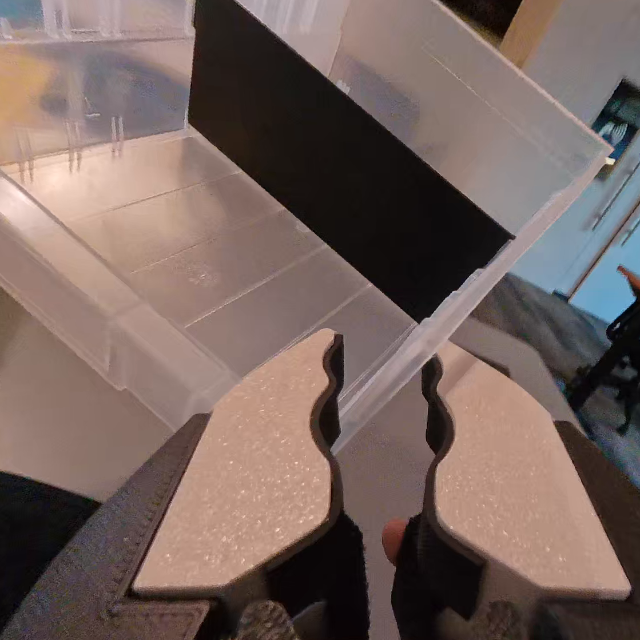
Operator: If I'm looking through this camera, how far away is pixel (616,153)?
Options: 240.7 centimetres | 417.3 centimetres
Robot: 417.3 centimetres
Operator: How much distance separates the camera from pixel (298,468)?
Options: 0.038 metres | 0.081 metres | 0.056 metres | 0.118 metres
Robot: 0.081 metres
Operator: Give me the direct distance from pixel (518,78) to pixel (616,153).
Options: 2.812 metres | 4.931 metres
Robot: 4.931 metres
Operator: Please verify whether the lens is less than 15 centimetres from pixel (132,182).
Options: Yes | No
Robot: No
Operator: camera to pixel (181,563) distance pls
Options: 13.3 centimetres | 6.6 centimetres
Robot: 6.6 centimetres
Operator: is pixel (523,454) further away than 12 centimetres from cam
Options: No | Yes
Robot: No
